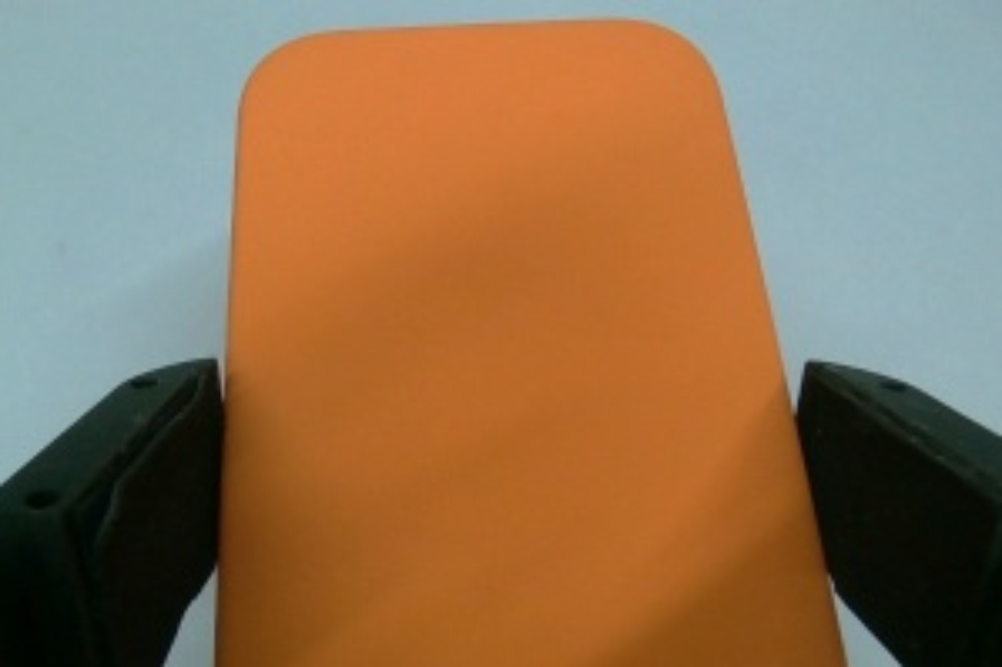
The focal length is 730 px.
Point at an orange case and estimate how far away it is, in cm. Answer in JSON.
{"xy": [527, 628], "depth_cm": 8.1}
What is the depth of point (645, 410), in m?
0.09
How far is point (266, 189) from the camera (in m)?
0.10
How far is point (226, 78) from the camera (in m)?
0.21
